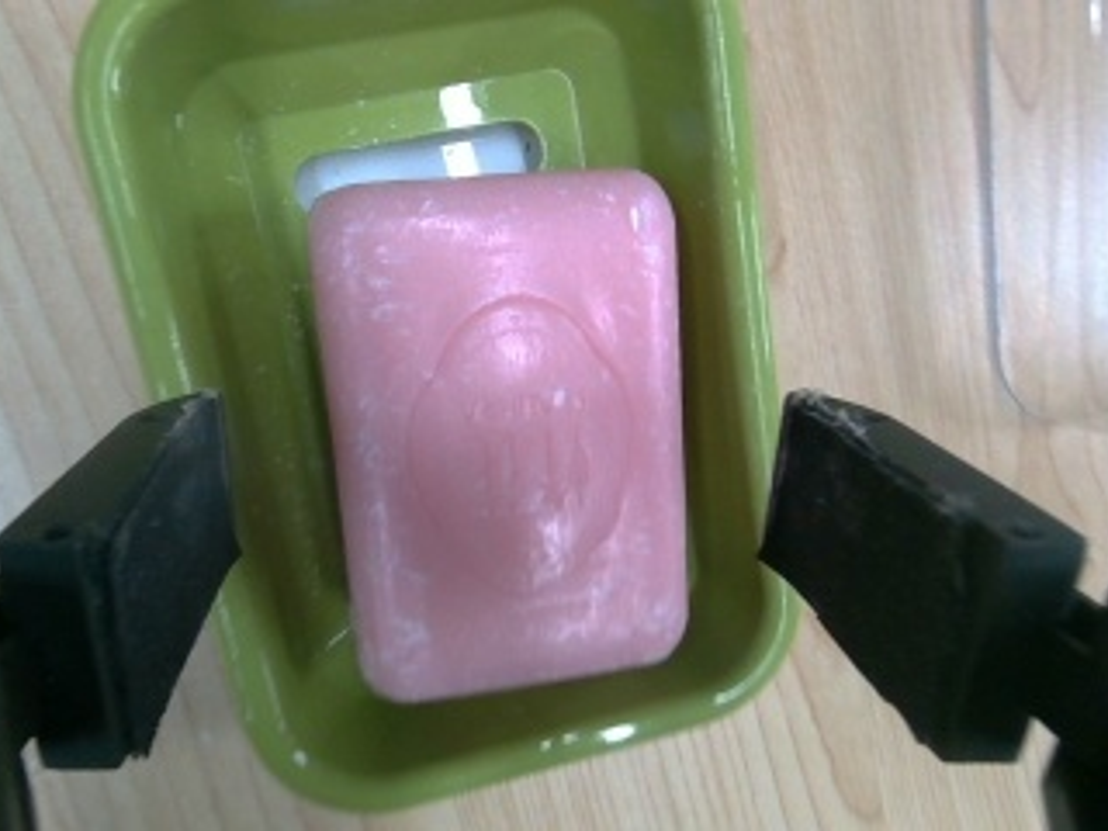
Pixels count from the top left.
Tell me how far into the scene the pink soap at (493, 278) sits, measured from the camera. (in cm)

9.5

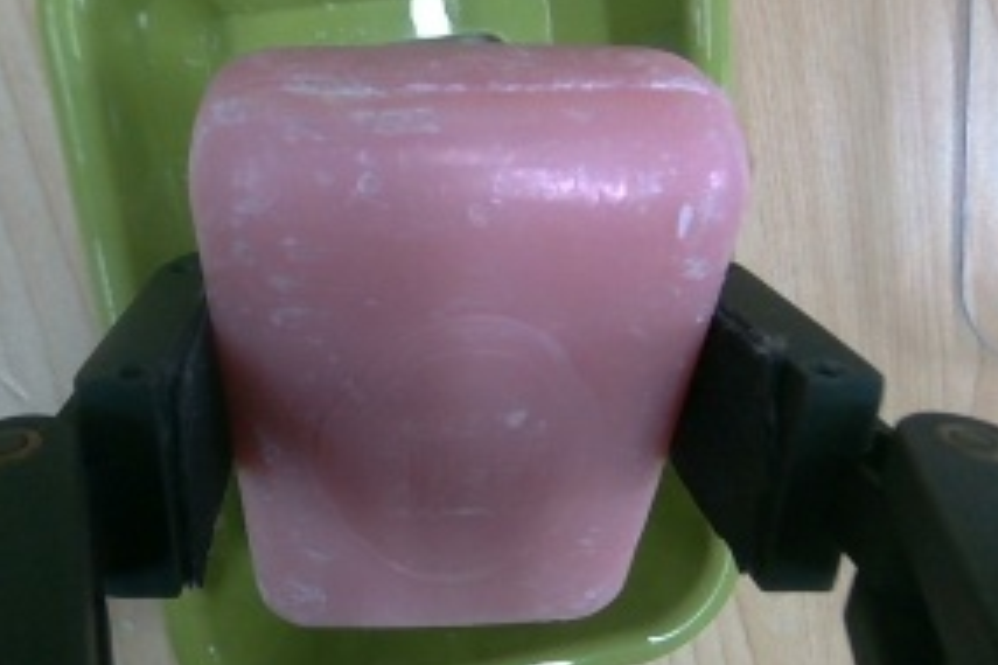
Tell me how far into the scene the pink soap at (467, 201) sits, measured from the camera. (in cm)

6.1

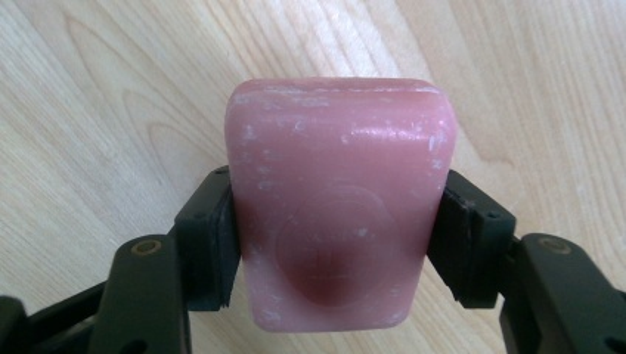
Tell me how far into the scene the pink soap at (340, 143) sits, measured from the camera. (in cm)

6.3

